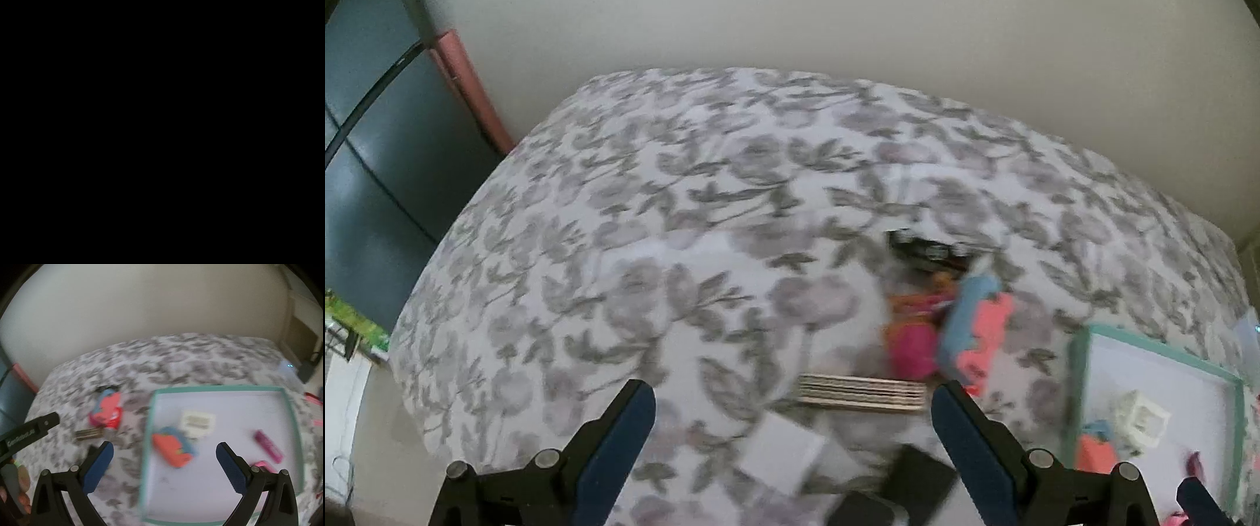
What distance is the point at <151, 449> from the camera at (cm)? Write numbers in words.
Twenty centimetres
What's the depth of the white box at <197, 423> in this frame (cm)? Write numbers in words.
Nineteen centimetres
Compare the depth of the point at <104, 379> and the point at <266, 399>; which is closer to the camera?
The point at <266, 399>
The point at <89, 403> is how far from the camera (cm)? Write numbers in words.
Thirty centimetres
